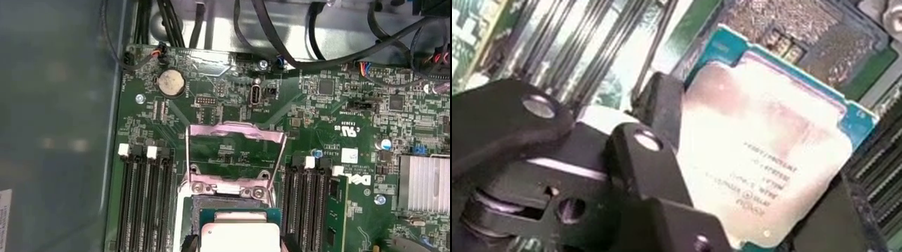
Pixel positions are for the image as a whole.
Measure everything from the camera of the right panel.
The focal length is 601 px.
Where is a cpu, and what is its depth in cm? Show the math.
Location: (774, 162)
Edges: (682, 103), (824, 191)
Size in the image = sqrt((824 - 682)^2 + (191 - 103)^2) = 167 px
True size: about 4.4 cm
Distance from the camera = focal length * true size / size in the image = 601 * 4.4 / 167 = 15.8 cm
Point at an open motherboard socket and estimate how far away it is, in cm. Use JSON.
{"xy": [804, 6], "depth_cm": 19.0}
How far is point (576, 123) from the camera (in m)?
0.120
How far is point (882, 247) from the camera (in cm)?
13.4
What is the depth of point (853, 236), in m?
0.138
